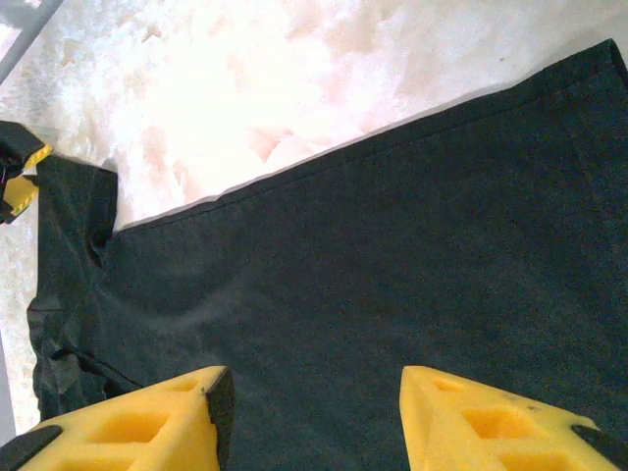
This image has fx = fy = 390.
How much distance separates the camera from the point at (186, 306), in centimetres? Approx. 32.5 centimetres.
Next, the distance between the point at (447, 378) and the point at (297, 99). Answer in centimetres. Approx. 20.8 centimetres.
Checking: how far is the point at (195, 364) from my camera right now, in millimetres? Approx. 323 millimetres.
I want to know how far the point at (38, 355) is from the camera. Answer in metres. Approx. 0.500 metres.
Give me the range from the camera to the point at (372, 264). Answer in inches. Approx. 8.8 inches.
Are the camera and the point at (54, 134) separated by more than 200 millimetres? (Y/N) Y.
